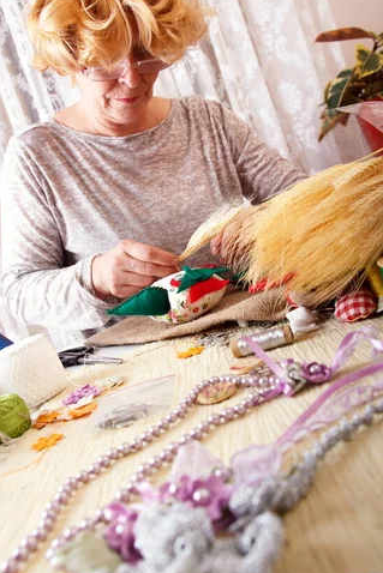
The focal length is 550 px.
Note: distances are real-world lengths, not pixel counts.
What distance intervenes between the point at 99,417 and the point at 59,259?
0.65 m

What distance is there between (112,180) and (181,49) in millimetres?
319

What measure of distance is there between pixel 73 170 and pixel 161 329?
19.1 inches

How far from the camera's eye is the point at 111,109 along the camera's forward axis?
1.15 meters

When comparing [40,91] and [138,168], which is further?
[40,91]

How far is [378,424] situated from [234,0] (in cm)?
155

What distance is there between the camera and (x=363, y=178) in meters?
0.62

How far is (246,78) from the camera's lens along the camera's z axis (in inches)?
66.2

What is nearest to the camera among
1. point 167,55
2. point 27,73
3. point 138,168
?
point 167,55

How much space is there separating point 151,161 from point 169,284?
48 cm

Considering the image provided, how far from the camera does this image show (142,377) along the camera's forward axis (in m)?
0.77

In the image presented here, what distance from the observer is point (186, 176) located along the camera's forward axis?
4.18 feet

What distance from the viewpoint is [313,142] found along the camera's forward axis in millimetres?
1698

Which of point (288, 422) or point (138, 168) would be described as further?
point (138, 168)

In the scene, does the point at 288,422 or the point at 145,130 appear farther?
the point at 145,130

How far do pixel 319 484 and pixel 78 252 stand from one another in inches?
37.4

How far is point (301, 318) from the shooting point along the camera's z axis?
0.73 metres

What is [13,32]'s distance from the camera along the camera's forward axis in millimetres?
1581

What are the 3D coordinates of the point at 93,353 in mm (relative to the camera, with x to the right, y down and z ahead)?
(-180, 122, 1018)

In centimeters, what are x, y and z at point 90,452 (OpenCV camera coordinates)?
(-10, 17, 57)

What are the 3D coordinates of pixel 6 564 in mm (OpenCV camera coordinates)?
(-132, 198, 401)

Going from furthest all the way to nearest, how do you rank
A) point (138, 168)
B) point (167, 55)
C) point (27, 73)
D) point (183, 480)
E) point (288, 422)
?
1. point (27, 73)
2. point (138, 168)
3. point (167, 55)
4. point (288, 422)
5. point (183, 480)

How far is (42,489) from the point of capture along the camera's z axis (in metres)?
0.52
